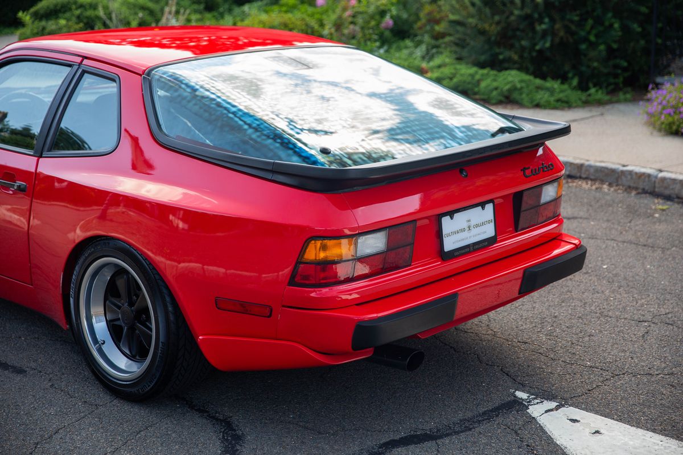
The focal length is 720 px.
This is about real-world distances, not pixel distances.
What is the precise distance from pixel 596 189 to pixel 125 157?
4.53 meters

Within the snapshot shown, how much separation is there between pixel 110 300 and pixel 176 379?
0.52 metres

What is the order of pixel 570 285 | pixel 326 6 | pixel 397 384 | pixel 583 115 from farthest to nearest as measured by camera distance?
pixel 326 6 → pixel 583 115 → pixel 570 285 → pixel 397 384

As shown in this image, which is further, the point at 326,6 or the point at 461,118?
the point at 326,6

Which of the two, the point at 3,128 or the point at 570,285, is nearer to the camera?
the point at 3,128

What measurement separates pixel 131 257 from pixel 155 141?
18.1 inches

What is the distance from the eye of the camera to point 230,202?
258 cm

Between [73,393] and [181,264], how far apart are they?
3.11 feet

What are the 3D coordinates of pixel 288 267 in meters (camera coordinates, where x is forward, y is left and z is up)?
(2.48, 0.18, -0.14)

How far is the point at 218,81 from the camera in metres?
3.01

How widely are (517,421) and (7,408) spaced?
2.10 meters

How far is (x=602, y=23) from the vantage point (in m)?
9.40

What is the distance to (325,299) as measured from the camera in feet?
8.06

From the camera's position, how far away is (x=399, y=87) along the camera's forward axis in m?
3.40

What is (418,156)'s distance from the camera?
2641mm

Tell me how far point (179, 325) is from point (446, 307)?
1.02 meters

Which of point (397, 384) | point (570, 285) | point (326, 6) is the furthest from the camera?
point (326, 6)

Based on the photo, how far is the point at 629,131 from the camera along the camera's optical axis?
25.0 ft

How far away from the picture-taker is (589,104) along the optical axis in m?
9.12

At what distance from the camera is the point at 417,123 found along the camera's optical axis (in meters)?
3.07

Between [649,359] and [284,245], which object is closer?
[284,245]

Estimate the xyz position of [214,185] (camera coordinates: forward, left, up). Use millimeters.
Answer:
(2633, 465, 153)

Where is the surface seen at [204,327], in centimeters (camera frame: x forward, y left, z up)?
(270, 51, -38)
